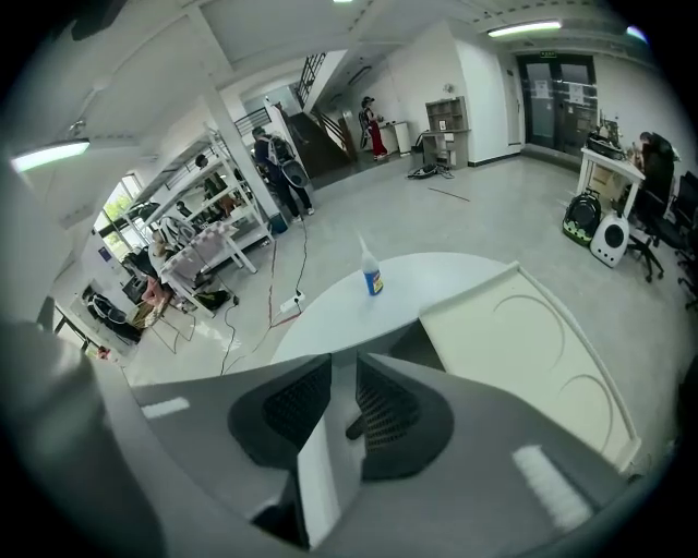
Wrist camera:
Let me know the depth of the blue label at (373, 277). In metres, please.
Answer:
0.287 metres
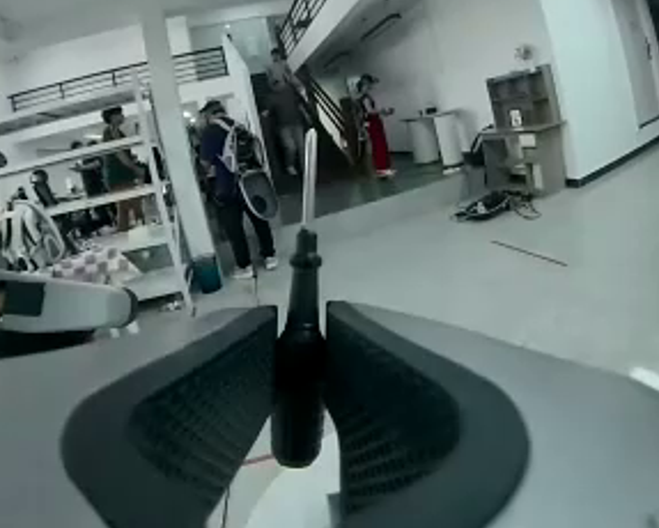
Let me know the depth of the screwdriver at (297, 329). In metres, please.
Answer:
0.115 metres
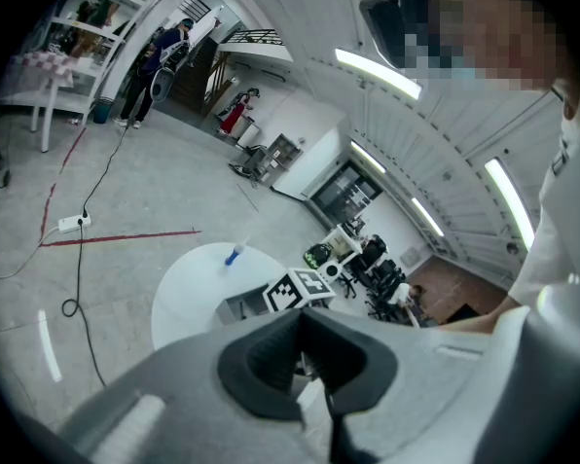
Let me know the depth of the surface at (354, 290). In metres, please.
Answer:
3.029 metres
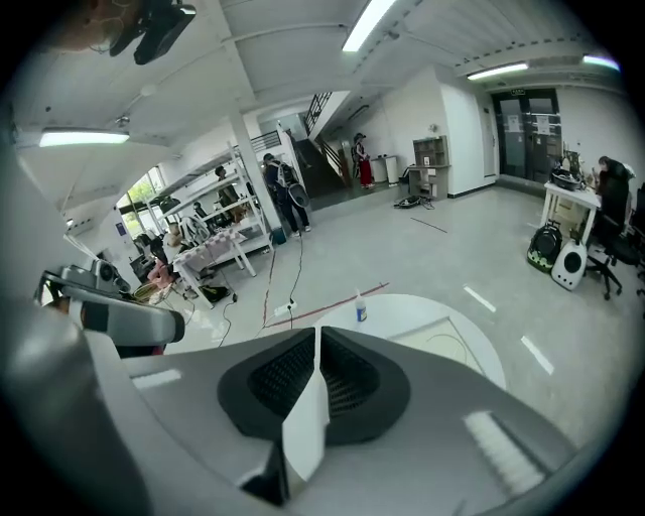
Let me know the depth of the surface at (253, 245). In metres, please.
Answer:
3.039 metres
